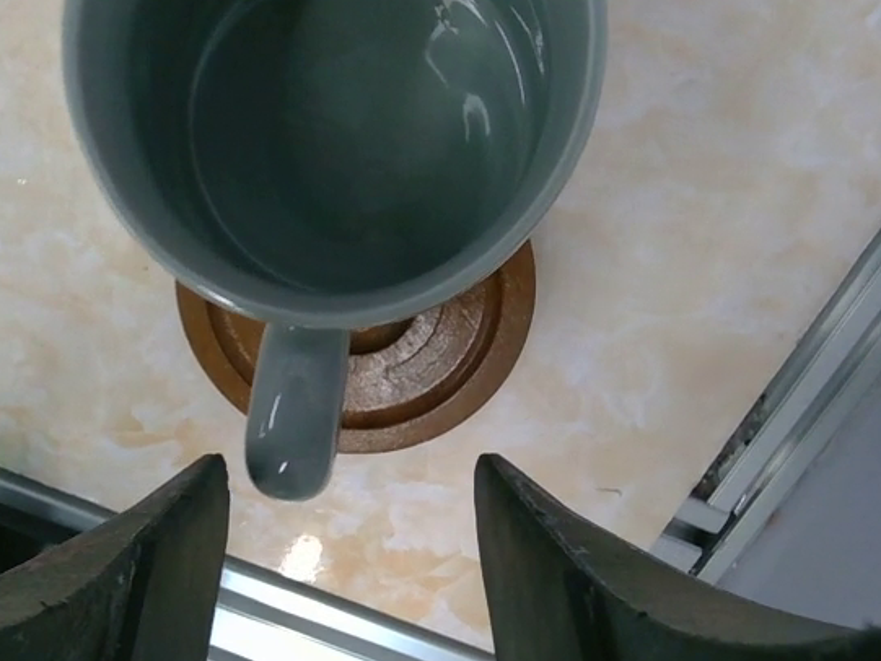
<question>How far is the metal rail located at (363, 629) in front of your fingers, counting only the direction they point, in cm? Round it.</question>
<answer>2 cm</answer>
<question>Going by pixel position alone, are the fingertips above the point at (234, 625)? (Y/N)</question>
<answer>Y</answer>
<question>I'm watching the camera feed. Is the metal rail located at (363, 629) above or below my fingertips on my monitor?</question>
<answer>below</answer>
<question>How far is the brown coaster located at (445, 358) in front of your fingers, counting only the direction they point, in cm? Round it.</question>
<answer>7 cm</answer>
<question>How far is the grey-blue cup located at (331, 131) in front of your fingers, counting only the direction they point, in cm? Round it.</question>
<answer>10 cm</answer>
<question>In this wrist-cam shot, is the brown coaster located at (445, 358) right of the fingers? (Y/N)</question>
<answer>Y</answer>
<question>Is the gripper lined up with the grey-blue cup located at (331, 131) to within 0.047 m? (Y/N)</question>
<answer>Y</answer>
